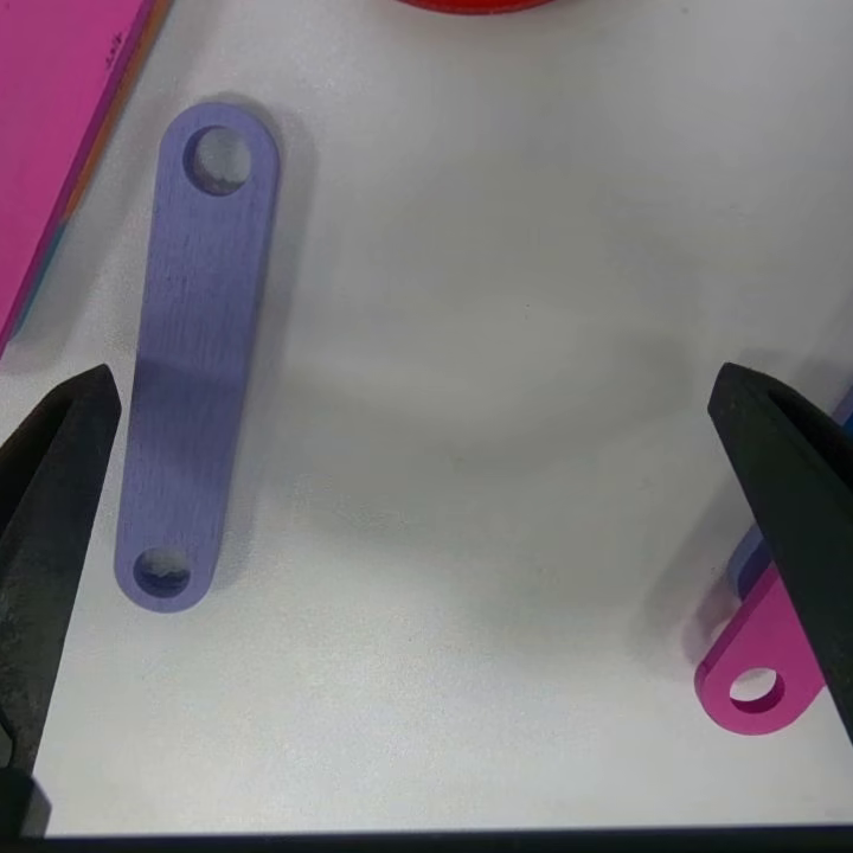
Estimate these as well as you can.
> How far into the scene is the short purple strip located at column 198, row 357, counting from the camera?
5.0 inches
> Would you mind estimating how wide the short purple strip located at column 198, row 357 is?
0.7 inches
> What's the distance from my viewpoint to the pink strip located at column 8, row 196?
4.5 inches
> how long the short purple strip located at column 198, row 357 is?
3.5 inches
